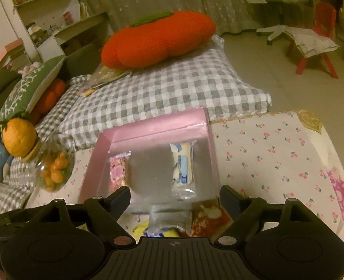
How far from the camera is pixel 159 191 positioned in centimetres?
29.9

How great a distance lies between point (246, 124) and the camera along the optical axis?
339 mm

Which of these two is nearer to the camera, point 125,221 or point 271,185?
point 271,185

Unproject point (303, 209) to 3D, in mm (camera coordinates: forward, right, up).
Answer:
(67, 67, -35)

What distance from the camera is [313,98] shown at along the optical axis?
71.9 centimetres

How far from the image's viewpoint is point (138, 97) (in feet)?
1.346

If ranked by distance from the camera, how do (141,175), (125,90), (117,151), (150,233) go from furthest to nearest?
1. (125,90)
2. (117,151)
3. (141,175)
4. (150,233)

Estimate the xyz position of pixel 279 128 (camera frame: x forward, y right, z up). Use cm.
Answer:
(30.7, 21.3, 2.4)

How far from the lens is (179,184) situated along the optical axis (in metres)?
0.271

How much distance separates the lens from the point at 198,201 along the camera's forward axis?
0.736 ft

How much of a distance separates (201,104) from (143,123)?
13.0cm

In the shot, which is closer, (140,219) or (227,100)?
(140,219)

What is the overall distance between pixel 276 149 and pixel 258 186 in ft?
0.266

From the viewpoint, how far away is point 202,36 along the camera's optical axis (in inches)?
16.89

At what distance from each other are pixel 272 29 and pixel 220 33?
1.854 ft

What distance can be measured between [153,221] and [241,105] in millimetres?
280

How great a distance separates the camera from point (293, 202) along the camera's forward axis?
0.075 metres
